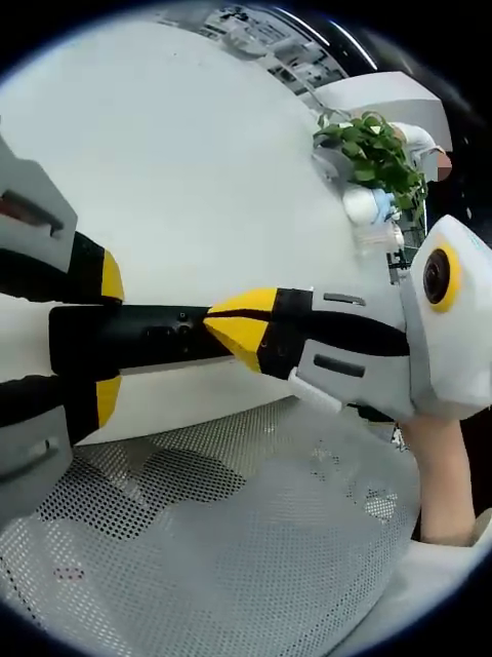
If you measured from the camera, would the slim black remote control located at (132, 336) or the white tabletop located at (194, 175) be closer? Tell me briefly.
Closer: the slim black remote control
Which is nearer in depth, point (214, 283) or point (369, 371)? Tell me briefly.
That would be point (369, 371).
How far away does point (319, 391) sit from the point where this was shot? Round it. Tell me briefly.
Roughly 9 cm.
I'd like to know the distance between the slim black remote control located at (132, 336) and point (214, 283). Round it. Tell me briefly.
That's roughly 9 cm.
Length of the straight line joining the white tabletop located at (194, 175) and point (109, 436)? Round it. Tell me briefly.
My estimate is 23 cm.
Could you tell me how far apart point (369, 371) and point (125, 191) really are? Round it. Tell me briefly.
Approximately 19 cm.
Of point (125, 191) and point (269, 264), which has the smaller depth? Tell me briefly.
Point (125, 191) is nearer.
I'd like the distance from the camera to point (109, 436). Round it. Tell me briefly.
Its depth is about 12 cm.
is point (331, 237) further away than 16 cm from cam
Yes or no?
Yes.
